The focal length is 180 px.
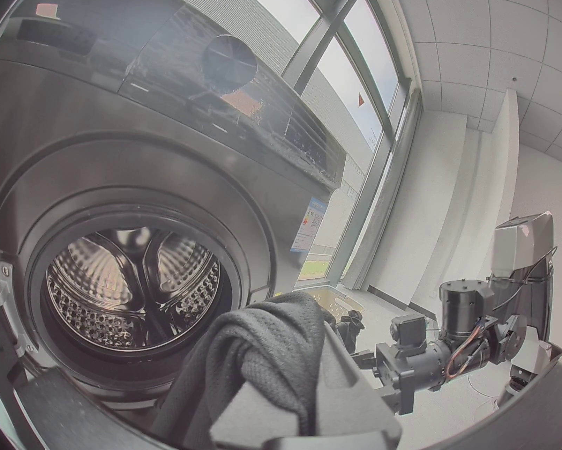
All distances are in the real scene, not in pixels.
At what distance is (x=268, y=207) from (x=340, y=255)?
6.186 ft

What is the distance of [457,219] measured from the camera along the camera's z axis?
1.644m

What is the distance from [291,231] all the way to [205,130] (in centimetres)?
21.5

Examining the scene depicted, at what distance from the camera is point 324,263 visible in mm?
1936

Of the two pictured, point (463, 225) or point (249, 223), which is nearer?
point (249, 223)

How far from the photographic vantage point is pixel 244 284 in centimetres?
30.8

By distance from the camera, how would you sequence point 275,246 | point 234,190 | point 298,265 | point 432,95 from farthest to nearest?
point 432,95 > point 298,265 > point 275,246 > point 234,190

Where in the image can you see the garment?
(261, 355)

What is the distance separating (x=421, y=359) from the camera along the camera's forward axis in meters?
0.134

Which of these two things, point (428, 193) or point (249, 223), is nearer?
point (249, 223)

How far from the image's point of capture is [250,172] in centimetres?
23.1

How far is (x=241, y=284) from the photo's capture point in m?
0.303

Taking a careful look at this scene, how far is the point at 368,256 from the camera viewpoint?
6.514 feet

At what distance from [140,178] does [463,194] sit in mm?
2870

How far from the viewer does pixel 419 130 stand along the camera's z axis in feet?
6.427

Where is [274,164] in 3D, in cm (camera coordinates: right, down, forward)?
(-1.0, -8.5, 24.8)

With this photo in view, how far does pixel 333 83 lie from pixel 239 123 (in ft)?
4.374

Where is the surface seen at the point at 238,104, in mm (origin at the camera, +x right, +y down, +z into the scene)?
(-50, -134, 178)
